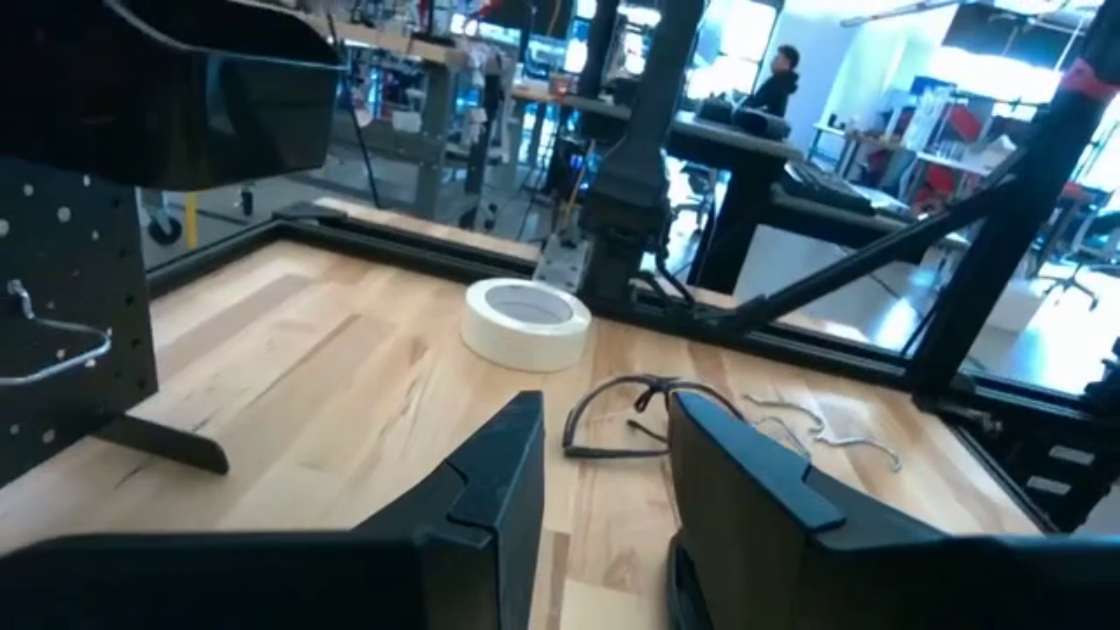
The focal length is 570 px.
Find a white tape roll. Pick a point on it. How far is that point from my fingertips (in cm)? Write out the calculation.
Where the fingertips would meet: at (617, 420), depth ≈ 11.0 cm
White tape roll: at (527, 322), depth ≈ 51.5 cm
Ahead = object depth − fingertip depth = 51.5 − 11.0 = 40.5 cm
Right of the fingertips ≈ -4.4 cm
Down from the fingertips ≈ -1.7 cm
Total distance = √(ahead² + right² + down²) = √(40.5² + (-4.4)² + (-1.7)²) = 40.8 cm
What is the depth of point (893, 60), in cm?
448.5
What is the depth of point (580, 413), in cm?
40.0
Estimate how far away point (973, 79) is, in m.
4.410
